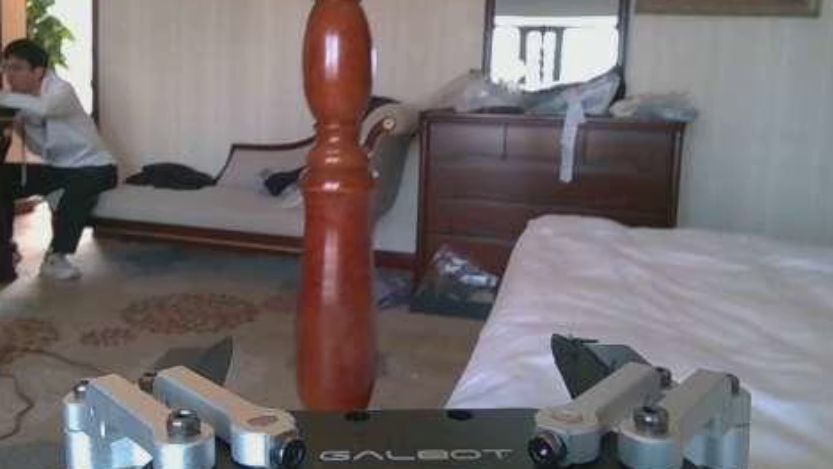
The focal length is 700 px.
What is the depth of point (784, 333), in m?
0.936
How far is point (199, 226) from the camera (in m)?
3.443
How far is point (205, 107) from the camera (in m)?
4.194
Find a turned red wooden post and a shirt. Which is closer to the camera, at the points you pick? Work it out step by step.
Turned red wooden post: at (336, 290), depth ≈ 78.3 cm
Shirt: at (59, 134), depth ≈ 353.1 cm
Depths: 78.3 < 353.1
Closer to the camera: turned red wooden post
